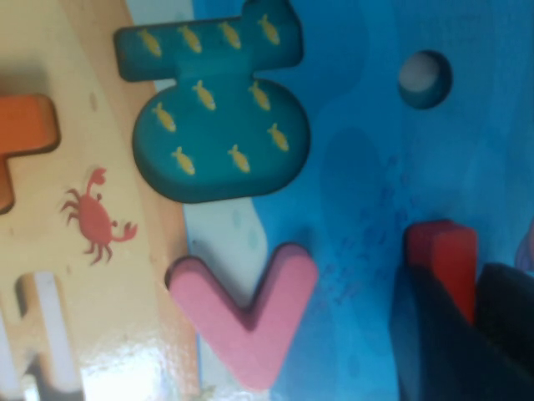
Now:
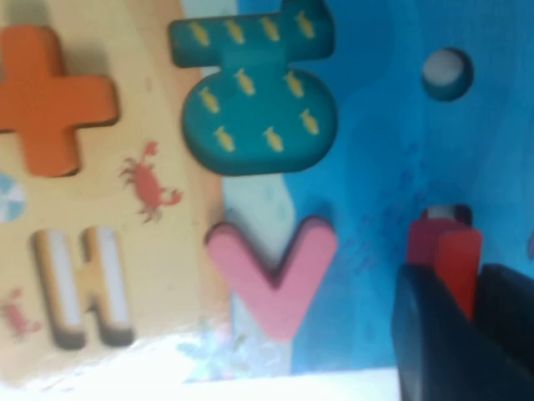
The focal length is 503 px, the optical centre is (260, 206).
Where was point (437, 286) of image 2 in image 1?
on the gripper
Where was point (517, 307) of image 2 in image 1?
on the gripper
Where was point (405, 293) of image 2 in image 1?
on the gripper
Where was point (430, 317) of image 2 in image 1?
on the gripper
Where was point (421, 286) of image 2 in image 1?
on the gripper
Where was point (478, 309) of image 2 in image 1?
on the gripper
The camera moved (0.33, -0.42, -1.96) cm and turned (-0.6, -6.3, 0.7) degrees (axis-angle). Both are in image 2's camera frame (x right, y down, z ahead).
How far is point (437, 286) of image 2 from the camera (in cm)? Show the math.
Same point in image 1: it moves with the camera, so can't triangulate
Estimated depth ≈ 9.8 cm
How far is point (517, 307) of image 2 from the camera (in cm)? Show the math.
Same point in image 1: it moves with the camera, so can't triangulate
Estimated depth ≈ 9.8 cm
